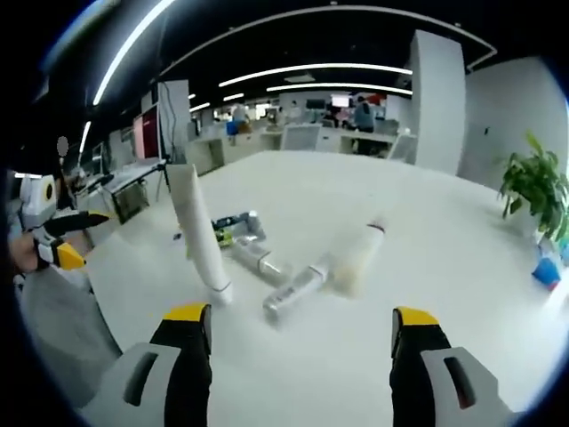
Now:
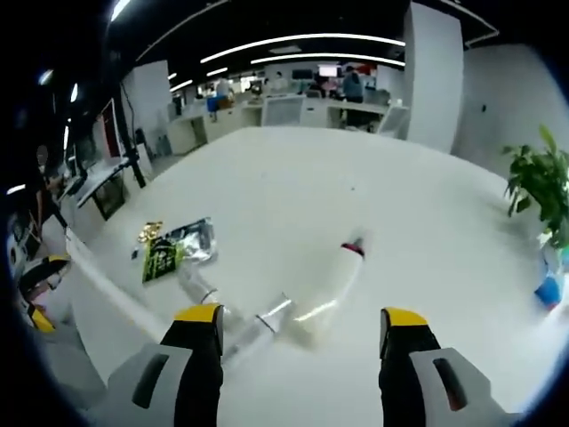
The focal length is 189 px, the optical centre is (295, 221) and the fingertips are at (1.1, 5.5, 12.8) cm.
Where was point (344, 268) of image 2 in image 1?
[367, 244]
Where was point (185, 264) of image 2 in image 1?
[235, 241]
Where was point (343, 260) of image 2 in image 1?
[366, 238]
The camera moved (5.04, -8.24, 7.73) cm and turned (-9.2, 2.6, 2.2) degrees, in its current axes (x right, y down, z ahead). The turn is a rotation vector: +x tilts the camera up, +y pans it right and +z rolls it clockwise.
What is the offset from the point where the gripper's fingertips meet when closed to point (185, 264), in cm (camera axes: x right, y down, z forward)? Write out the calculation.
Same point in image 1: (235, 241)
Lens distortion: too large to triangulate
Estimated depth: about 26.3 cm
Right of the camera: about -18.0 cm
Down from the camera: about 6.9 cm
From the fingertips = (right, down, depth) - fingertips = (-18.0, 6.9, 26.3) - (1.1, 5.5, 12.8) = (-19.1, 1.4, 13.5) cm
Between the fingers? no
